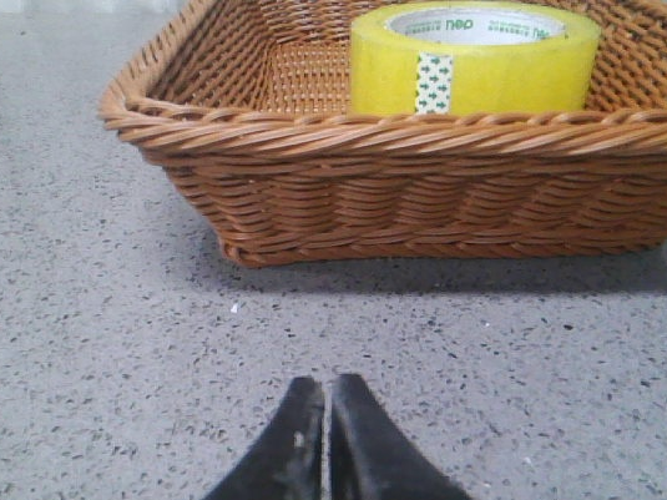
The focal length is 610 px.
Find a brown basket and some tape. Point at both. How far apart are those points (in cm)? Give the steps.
Brown basket: pixel (367, 193), depth ≈ 20.1 cm
Tape: pixel (425, 56), depth ≈ 24.5 cm
Difference in the image plane ≈ 6.6 cm
Depth difference = 24.5 - 20.1 = 4.4 cm
Total distance = √(difference in the image plane² + depth difference²) = √(6.6² + 4.4²) = 7.9 cm
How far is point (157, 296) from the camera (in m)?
0.225
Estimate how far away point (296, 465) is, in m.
0.079
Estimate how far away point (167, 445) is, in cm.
16.9
